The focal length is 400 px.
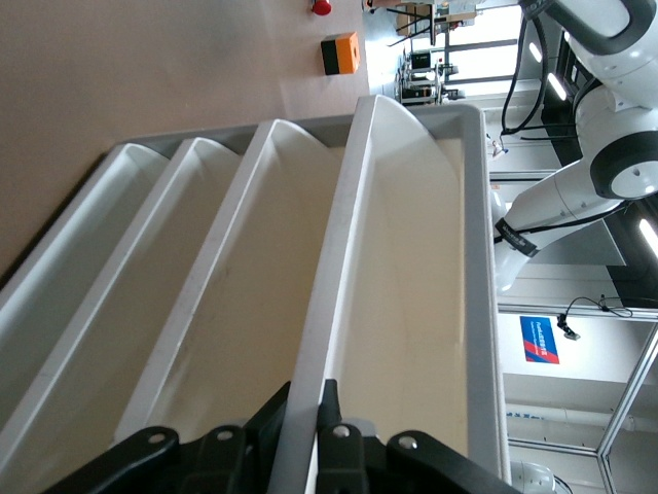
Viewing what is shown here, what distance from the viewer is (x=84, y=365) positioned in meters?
0.198

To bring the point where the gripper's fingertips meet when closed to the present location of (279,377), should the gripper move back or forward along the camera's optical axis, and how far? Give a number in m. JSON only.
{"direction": "forward", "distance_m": 0.046}

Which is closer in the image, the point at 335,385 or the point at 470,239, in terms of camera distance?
the point at 335,385

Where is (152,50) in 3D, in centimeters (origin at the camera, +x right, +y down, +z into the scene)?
(-16.9, -18.8, 37.1)

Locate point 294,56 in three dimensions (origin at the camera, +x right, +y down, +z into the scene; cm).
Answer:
(-6.8, -35.3, 71.7)

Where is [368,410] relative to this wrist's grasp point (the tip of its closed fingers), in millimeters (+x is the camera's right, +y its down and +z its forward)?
(28, 14, 28)

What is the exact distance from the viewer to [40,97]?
0.268m

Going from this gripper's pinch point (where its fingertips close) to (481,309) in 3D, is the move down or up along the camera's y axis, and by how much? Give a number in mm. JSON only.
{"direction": "up", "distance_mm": 39}

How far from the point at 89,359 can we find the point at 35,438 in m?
0.039

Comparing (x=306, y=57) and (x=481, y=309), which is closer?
(x=481, y=309)

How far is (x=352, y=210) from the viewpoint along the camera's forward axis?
18.8cm

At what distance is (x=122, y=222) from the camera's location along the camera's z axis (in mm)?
295

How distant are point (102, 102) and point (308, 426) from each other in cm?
31.2

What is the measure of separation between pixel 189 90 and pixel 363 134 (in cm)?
28.4

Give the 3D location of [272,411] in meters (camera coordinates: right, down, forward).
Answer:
(-0.020, 0.054, 0.134)

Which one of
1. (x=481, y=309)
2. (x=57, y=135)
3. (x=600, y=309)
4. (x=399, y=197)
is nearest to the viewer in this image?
(x=481, y=309)

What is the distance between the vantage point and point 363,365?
19.3 centimetres

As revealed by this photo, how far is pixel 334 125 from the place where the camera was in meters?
0.275

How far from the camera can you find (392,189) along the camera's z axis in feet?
0.827

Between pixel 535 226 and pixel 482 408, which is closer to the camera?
pixel 482 408

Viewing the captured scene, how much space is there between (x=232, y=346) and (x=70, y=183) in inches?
7.77

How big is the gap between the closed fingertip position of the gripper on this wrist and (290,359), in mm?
57

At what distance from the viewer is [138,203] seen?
30.8 cm

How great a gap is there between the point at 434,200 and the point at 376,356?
0.104m

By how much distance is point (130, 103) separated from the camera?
1.132ft

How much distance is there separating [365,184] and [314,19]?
2.451 feet

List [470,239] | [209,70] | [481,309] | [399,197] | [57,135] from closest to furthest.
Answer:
[481,309] → [470,239] → [399,197] → [57,135] → [209,70]
